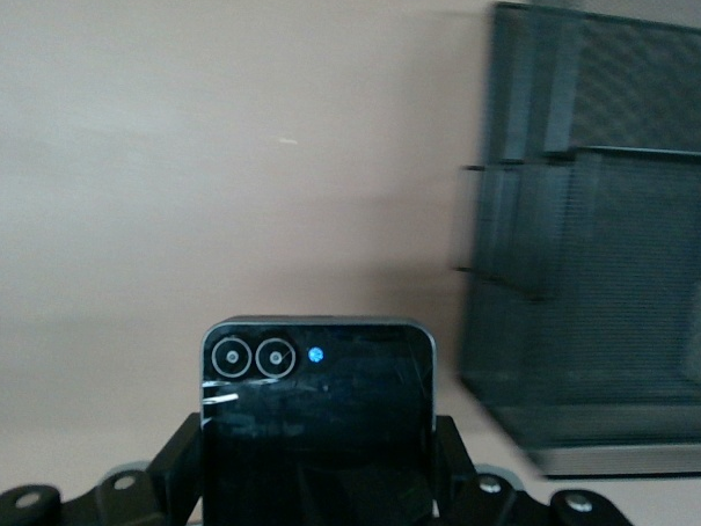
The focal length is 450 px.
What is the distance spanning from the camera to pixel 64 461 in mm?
376

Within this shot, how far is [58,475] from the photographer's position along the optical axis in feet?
1.236

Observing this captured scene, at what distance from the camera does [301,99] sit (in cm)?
36.4

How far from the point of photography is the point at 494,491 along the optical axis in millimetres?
105

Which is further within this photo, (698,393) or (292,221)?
(698,393)

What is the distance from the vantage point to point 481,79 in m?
0.382

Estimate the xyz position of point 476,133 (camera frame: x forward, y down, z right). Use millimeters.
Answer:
(388, -112, 109)

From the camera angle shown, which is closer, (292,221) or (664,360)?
(292,221)

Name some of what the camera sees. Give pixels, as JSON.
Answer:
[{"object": "dark mesh wall", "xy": [606, 280]}]

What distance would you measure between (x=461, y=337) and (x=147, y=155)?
0.308 m

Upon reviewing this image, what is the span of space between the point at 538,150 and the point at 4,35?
387 mm

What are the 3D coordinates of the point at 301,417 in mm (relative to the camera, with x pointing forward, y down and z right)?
(147, 51, -16)

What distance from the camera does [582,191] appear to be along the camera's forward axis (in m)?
0.270

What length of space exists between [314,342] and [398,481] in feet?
0.178

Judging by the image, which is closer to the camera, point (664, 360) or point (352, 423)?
point (352, 423)

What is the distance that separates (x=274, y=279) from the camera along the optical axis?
38.1 cm

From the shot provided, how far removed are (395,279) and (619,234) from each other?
216mm

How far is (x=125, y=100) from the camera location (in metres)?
0.346
